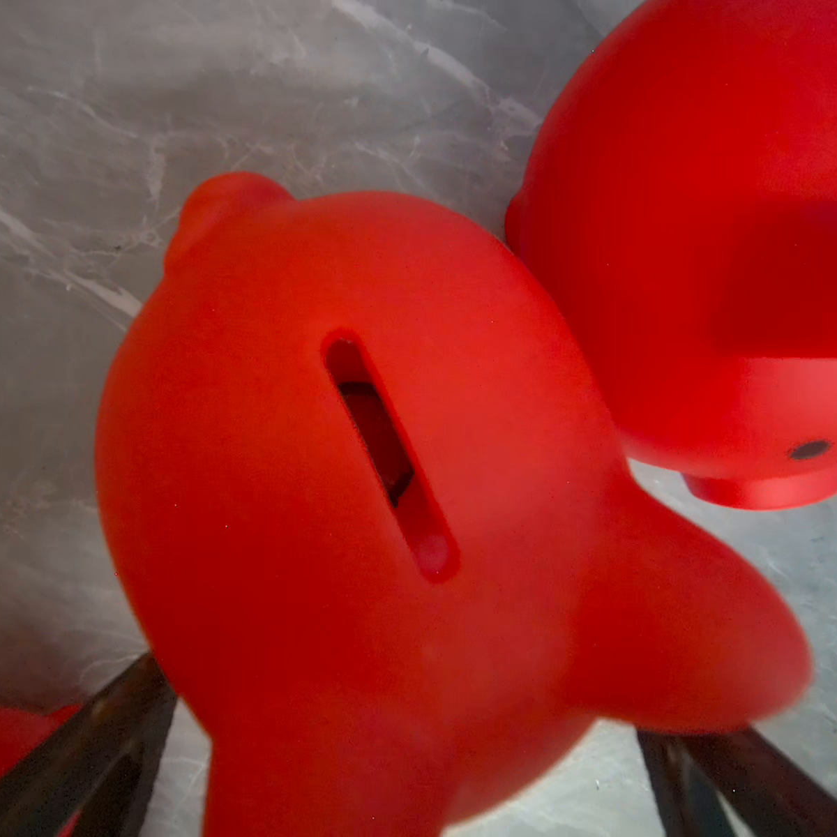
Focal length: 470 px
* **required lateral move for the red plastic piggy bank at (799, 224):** Right.
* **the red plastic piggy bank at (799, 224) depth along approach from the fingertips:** 0.018 m.
